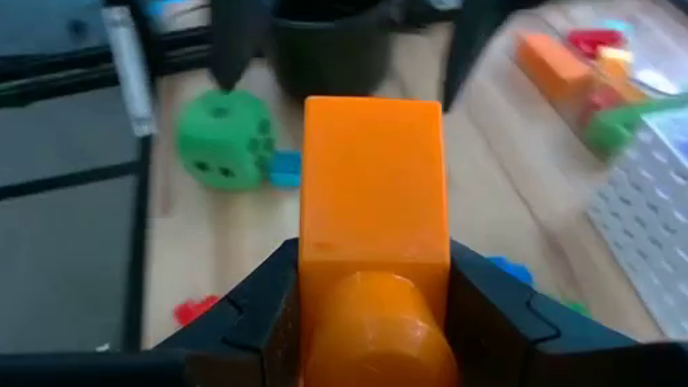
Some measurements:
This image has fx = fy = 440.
Can you tell me which is farther away, point (x=390, y=315) or point (x=359, y=122)?

Point (x=359, y=122) is the more distant one.

Estimate the camera's range to point (x=129, y=125).

Maybe 53.7cm.

For this image, determine the depth of the orange brick seen at (x=374, y=220).

It's roughly 8.8cm from the lens.

By how much does the camera's distance to point (x=72, y=267) exceed its distance to point (x=552, y=233)?

Looks like 94.8cm.

What's the straight distance from point (x=72, y=267) over to the orange brick seen at (x=374, y=220)?

Close to 155.7cm.

Between point (x=256, y=350) and point (x=66, y=2), which is further from where the shot was taken?

Point (x=66, y=2), by depth.

